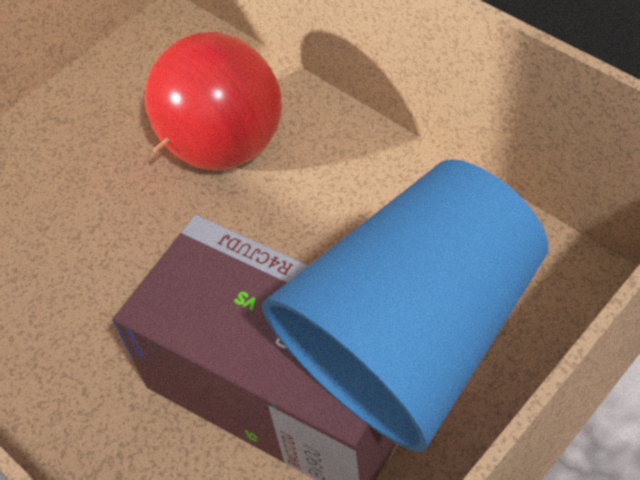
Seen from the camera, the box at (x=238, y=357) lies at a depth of 40.4 cm.
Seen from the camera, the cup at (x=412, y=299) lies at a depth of 32.4 cm.
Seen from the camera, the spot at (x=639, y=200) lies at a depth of 46.2 cm.
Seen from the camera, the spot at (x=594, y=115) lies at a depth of 44.4 cm.
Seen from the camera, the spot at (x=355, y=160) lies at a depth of 55.4 cm.
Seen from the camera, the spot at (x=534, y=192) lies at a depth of 51.8 cm.
